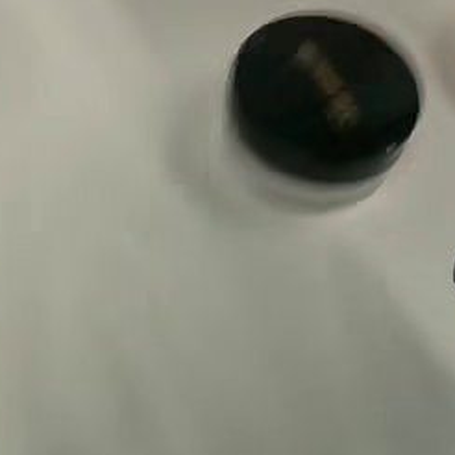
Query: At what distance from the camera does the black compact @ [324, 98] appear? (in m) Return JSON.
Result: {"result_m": 0.181}
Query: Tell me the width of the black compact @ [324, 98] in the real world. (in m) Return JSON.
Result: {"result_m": 0.046}
